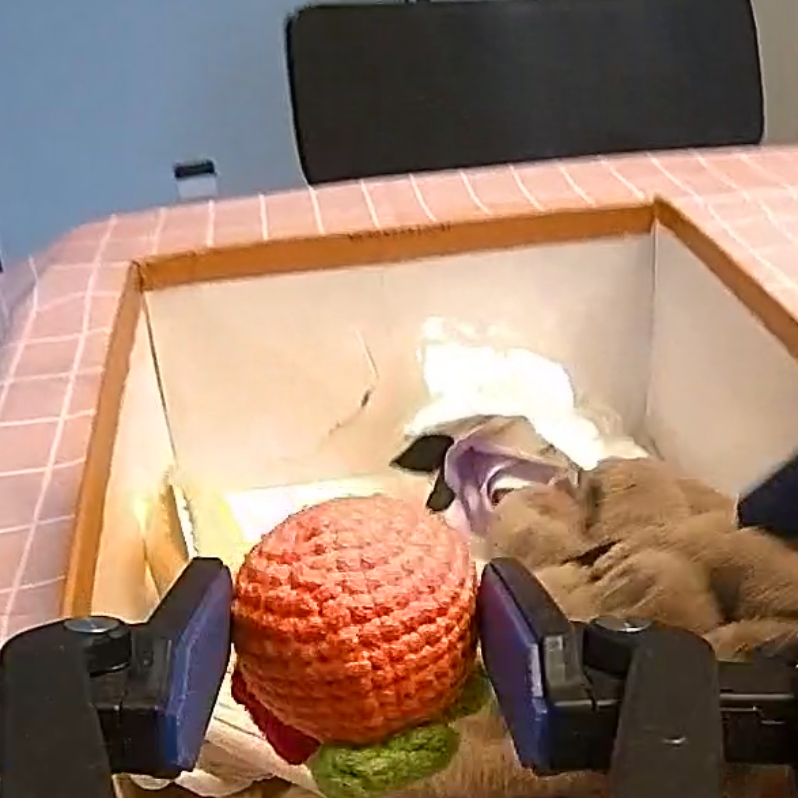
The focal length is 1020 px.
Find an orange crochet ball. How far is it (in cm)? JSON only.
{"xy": [358, 596], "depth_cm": 14.1}
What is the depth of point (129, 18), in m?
1.901
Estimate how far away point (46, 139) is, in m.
1.995
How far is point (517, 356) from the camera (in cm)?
39.6
